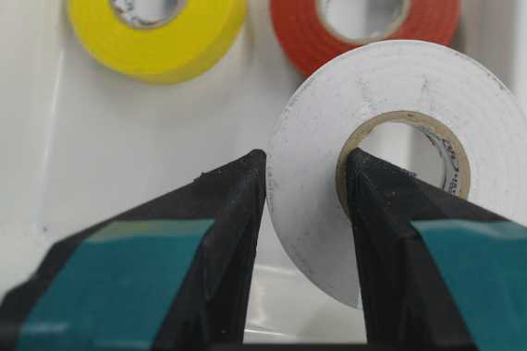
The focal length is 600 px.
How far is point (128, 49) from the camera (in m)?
0.25
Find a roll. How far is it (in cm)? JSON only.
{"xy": [398, 82], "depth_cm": 15.4}
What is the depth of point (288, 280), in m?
0.24
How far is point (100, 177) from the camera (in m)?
0.27
